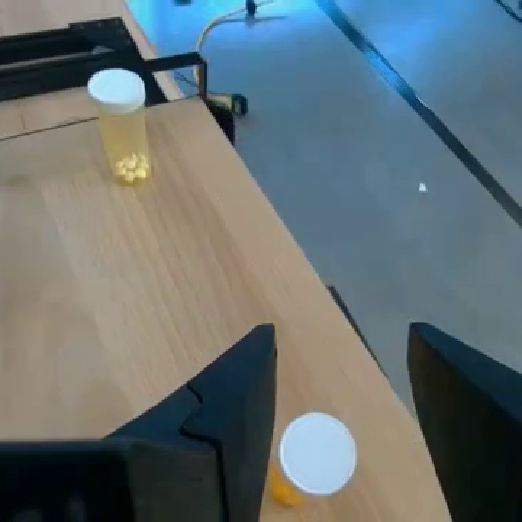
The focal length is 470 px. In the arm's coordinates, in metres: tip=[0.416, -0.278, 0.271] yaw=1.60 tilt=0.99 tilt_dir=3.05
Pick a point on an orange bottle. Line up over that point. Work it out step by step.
Orange bottle: pixel (311, 461)
Spot straight below the gripper: (302, 424)
Error right in the image ≈ 0.003 m
Error up in the image ≈ -0.012 m
Image right, in the arm's axes = (cos(yaw), sin(yaw)) = (cos(1.60), sin(1.60)) = (-0.029, 1.000)
Image up, in the arm's axes = (-sin(yaw), cos(yaw)) = (-1.000, -0.029)
Move = error right × image right + error up × image up = 0.003 × (-0.029, 1.000) + (-0.012) × (-1.000, -0.029) = (0.012, 0.003) m
Goal = tip + move = (0.416, -0.278) + (0.012, 0.003) = (0.428, -0.275) m
Length of the move = √(0.012² + 0.003²) = 0.012 m
Lined up before moving (within 0.02 m)? 0.012 < 0.02, so yes
